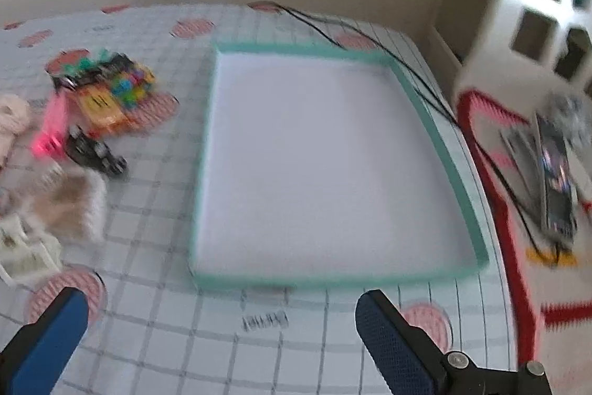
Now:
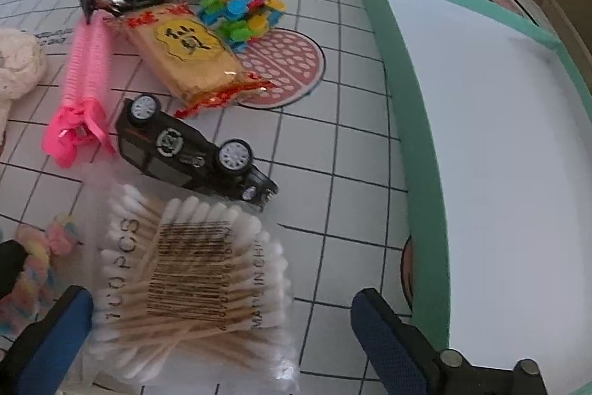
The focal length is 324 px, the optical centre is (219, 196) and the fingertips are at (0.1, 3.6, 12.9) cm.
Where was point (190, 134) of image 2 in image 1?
[91, 142]
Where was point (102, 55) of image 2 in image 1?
[63, 110]
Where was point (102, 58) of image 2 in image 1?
[63, 112]
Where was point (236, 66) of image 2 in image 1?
[120, 113]
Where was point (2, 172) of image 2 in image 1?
[7, 170]
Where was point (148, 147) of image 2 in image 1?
[75, 147]
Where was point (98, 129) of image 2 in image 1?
[59, 144]
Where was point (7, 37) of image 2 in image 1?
[13, 100]
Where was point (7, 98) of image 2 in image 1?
[12, 132]
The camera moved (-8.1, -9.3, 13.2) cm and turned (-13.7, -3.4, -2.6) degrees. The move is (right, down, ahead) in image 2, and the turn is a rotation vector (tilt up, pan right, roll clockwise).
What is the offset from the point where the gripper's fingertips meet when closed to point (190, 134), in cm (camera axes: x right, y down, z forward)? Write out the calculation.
Same point in image 1: (91, 142)
Lens distortion: too large to triangulate
Estimated depth: about 11.9 cm
Right of the camera = (x - centre x) * depth / focal length = (190 - 219) * 11.9 / 324 = -1.1 cm
Down from the camera = (y - centre y) * depth / focal length = (134 - 196) * 11.9 / 324 = -2.3 cm
From the fingertips = (right, down, depth) - fingertips = (-1.1, -2.3, 11.9) - (0.1, 3.6, 12.9) = (-1.2, -5.9, -1.0) cm
Between the fingers? no
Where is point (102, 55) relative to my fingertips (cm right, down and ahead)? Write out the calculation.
Same point in image 1: (63, 110)
Lens distortion: too large to triangulate
Estimated depth: about 15.6 cm
Right of the camera: about -6.3 cm
Down from the camera: about -7.7 cm
From the fingertips = (right, down, depth) - fingertips = (-6.3, -7.7, 15.6) - (0.1, 3.6, 12.9) = (-6.4, -11.3, 2.7) cm
Between the fingers? no
